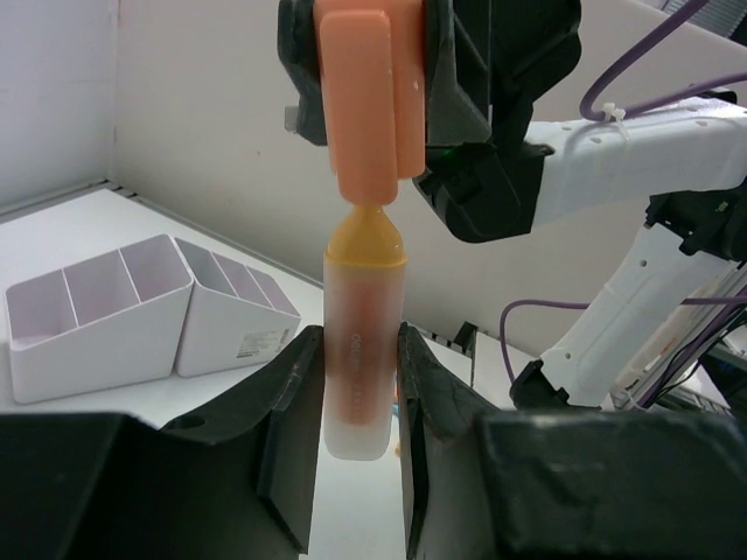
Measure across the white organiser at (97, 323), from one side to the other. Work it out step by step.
Physical size ≈ 13.3 cm
Edge pixels: (89, 259), (112, 387)
Size in the image = √((112 - 89)² + (387 - 259)²) = 130 px
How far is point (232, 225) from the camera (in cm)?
85.6
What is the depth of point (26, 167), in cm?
68.5
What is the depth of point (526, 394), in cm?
51.4
